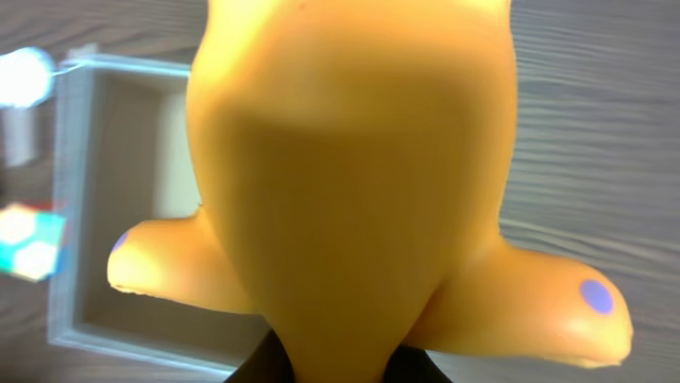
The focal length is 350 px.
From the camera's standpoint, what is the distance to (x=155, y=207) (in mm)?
317

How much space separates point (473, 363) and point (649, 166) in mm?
226

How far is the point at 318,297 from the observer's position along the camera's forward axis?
0.066m

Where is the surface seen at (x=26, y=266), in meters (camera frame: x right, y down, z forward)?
(-0.260, 0.064, 0.286)

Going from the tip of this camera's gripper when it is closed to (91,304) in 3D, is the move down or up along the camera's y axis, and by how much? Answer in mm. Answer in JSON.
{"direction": "down", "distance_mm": 48}

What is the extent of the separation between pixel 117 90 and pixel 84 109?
3.1cm

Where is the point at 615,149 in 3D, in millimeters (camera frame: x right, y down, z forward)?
(234, -34, 286)

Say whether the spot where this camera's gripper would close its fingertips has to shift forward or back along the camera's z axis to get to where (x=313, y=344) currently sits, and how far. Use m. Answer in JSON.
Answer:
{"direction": "back", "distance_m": 0.026}

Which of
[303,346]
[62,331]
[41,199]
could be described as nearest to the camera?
[303,346]

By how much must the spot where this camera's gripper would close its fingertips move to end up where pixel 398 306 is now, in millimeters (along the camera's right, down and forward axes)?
(12, -12, -28)

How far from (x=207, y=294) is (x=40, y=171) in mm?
368

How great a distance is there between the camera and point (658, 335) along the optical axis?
297 millimetres

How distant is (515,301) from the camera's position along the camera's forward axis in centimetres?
6.2

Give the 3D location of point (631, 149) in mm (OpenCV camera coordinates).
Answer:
(246, -34, 285)

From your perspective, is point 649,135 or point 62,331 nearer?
point 62,331

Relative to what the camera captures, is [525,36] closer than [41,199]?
Yes

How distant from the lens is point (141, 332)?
0.241 metres

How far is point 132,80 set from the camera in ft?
0.836

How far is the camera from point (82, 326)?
23.6 centimetres

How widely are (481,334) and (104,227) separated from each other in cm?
27.3

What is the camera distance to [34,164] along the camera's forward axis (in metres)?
0.330

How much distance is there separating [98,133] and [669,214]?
448mm

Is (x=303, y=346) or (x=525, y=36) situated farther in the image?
(x=525, y=36)

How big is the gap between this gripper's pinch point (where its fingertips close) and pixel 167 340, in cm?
19.6

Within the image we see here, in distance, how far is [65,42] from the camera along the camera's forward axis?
0.317 meters

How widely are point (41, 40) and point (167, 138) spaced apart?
0.496ft

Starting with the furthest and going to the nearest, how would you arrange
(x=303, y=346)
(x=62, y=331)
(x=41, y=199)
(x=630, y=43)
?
1. (x=41, y=199)
2. (x=630, y=43)
3. (x=62, y=331)
4. (x=303, y=346)
